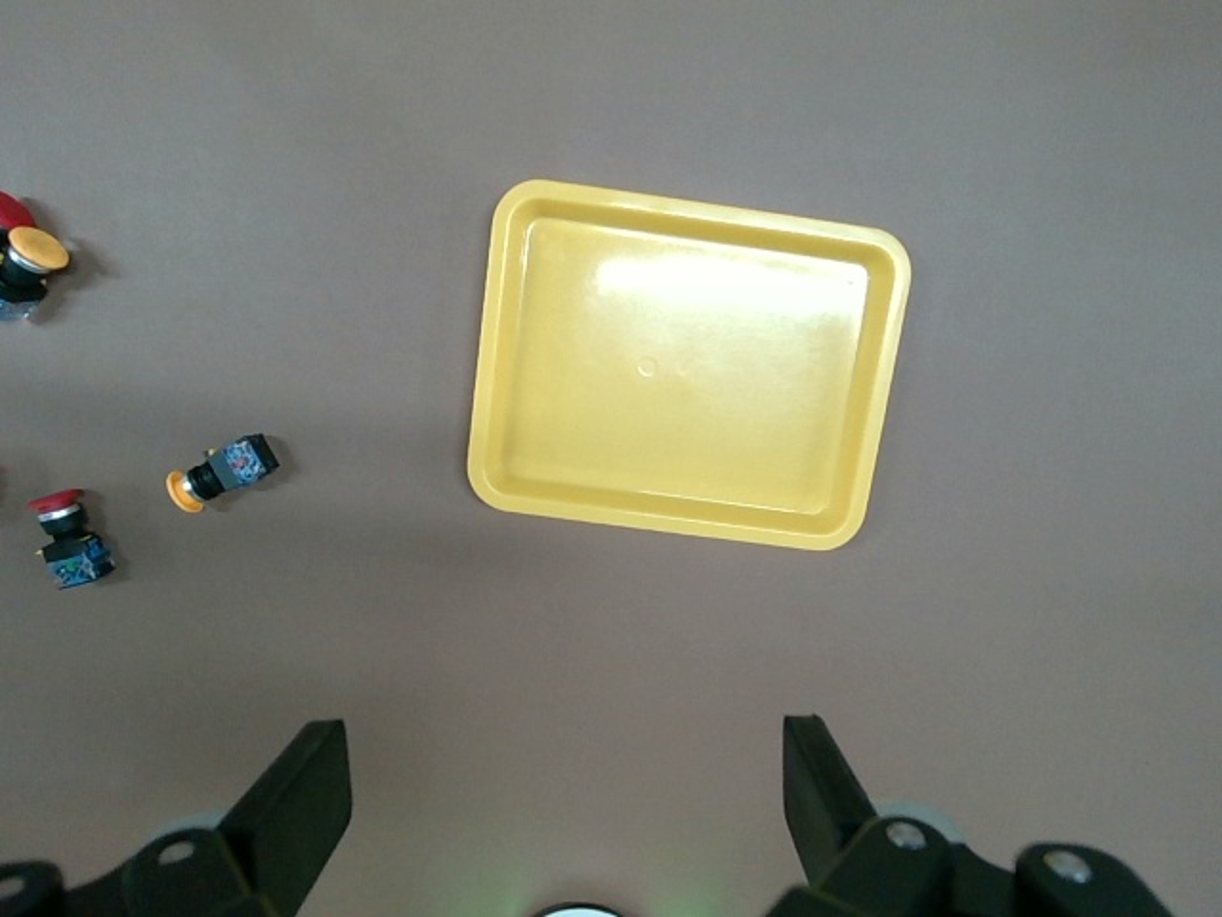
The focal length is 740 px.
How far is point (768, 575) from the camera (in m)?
0.650
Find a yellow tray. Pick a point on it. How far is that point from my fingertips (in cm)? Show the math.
Where the fingertips would meet: pixel (566, 730), depth: about 16.4 cm
Yellow tray: pixel (690, 358), depth: about 62.0 cm
Ahead = object depth - fingertip depth = 62.0 - 16.4 = 45.6 cm
Right of the fingertips: about 7.3 cm
Down from the fingertips: about -14.6 cm
Total distance = sqrt(ahead^2 + right^2 + down^2) = sqrt(45.6^2 + 7.3^2 + (-14.6)^2) = 48.4 cm
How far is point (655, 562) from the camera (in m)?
0.648
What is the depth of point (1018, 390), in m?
0.623
